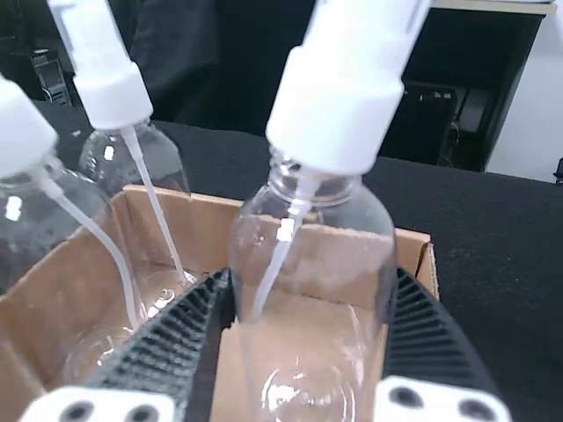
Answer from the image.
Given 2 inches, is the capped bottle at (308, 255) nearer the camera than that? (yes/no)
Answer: no
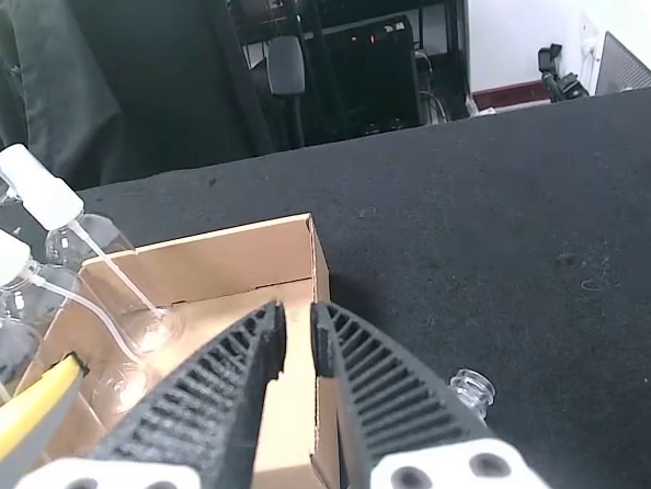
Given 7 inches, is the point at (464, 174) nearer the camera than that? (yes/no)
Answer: no
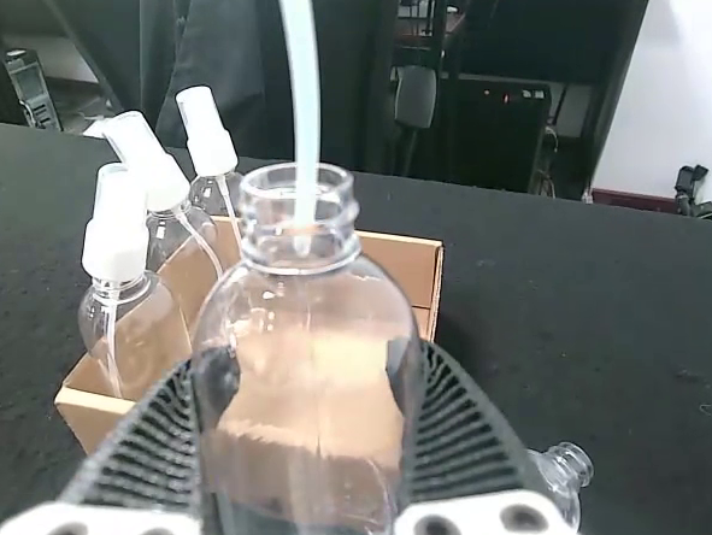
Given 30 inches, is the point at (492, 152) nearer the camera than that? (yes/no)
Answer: no
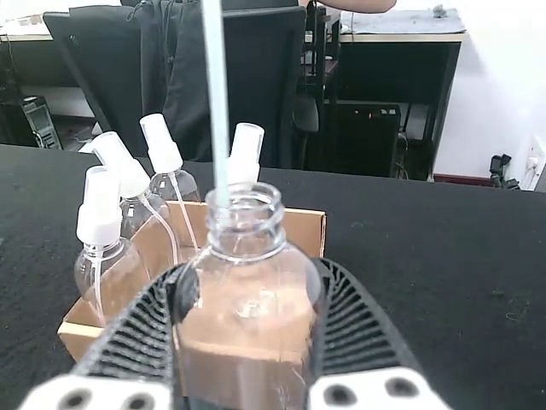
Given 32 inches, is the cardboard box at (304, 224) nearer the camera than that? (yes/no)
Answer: yes
